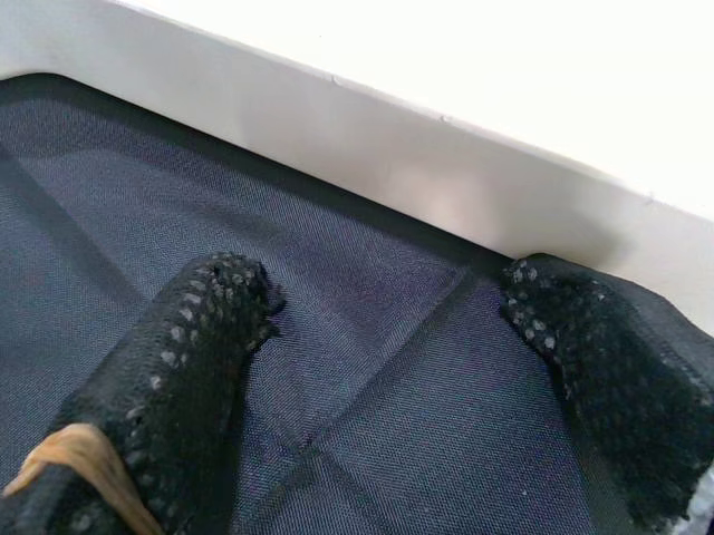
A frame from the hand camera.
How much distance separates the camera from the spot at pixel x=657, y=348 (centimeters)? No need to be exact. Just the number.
6
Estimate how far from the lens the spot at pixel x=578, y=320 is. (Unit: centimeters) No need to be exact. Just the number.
8
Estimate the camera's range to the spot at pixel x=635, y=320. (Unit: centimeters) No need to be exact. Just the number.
7
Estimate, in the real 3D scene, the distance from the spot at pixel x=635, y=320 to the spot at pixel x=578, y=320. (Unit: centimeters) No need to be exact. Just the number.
1
